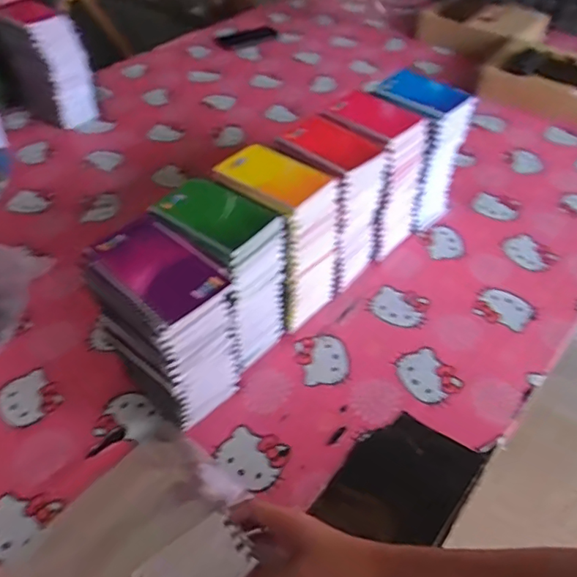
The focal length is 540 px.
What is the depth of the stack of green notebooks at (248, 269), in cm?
68.1
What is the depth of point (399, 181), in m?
0.775
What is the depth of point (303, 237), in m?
0.679
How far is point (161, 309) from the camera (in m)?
0.570
